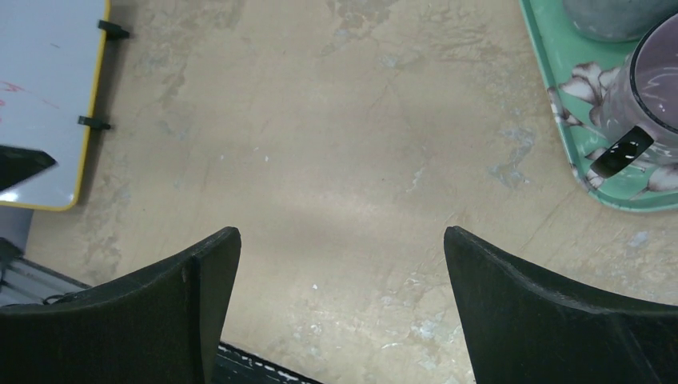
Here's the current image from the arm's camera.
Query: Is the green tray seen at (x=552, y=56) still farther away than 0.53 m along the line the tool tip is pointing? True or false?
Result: false
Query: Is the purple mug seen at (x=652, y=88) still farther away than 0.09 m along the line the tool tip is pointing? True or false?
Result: true
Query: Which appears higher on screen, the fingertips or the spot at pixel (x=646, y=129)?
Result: the spot at pixel (x=646, y=129)
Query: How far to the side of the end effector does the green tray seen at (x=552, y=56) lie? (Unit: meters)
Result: right: 0.189 m
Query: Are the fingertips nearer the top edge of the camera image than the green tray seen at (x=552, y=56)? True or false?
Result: false
